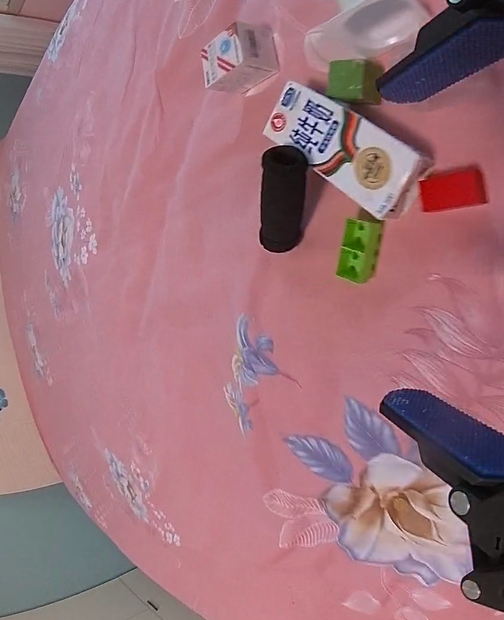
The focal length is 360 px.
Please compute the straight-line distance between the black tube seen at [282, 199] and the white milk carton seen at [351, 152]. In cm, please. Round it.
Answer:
Roughly 6 cm.
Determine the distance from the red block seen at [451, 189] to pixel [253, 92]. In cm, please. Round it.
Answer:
Roughly 20 cm.
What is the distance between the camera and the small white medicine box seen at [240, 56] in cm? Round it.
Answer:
Roughly 23 cm.
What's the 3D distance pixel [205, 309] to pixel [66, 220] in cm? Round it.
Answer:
Roughly 49 cm.
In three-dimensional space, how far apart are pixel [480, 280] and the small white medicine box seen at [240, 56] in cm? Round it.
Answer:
Roughly 24 cm.
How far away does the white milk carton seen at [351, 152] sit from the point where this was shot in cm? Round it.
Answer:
Roughly 21 cm.
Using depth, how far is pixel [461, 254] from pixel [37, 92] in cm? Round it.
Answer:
Roughly 123 cm.
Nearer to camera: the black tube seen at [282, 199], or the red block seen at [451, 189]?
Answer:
The red block.
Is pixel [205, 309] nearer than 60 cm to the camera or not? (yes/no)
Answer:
Yes.
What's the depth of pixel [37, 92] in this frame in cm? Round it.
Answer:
Roughly 84 cm.
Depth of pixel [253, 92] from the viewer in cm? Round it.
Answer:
Roughly 28 cm.
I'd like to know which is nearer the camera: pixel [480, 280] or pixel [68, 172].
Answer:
Pixel [480, 280].
